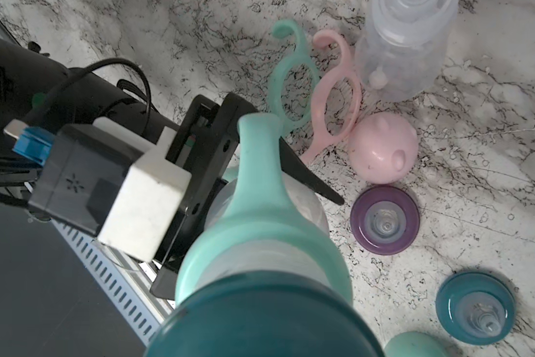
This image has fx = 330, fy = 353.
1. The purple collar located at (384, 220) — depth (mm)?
327 millimeters.
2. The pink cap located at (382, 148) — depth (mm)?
298 millimeters.
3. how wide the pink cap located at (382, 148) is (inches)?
Approximately 2.5 inches.
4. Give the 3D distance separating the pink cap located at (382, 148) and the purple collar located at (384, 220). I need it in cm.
Approximately 7.0 centimeters.
